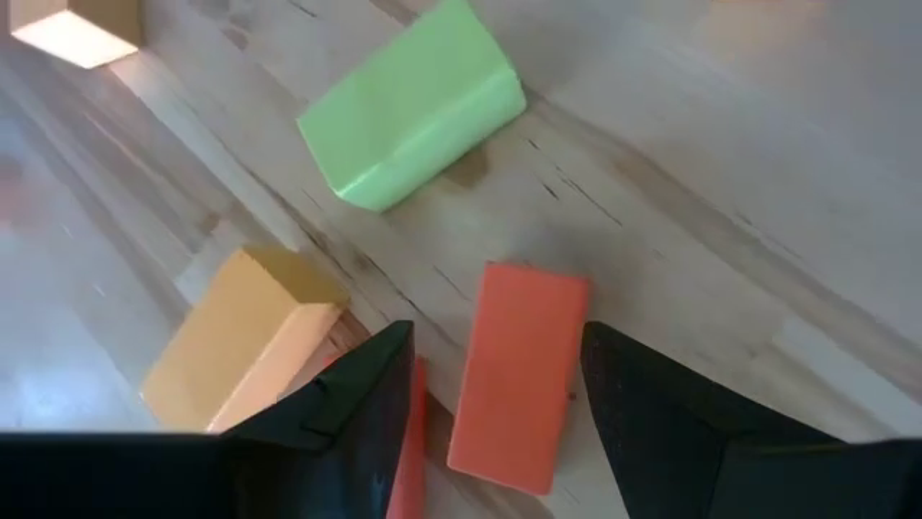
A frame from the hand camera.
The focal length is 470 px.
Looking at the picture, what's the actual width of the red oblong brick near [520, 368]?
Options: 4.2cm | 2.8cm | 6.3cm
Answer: 2.8cm
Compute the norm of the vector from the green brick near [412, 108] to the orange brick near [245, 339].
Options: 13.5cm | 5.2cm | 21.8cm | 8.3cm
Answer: 8.3cm
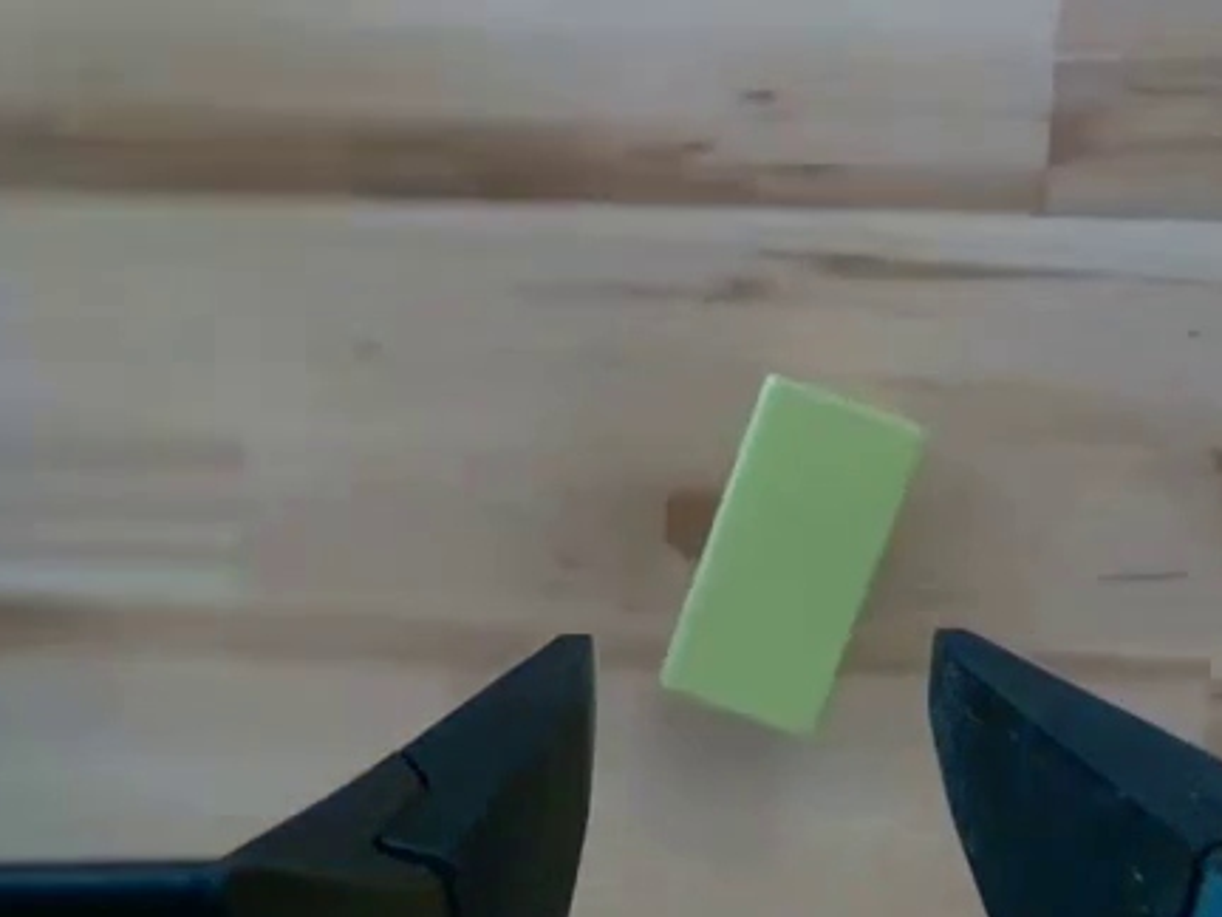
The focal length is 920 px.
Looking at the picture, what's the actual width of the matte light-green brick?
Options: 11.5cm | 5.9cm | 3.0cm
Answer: 3.0cm
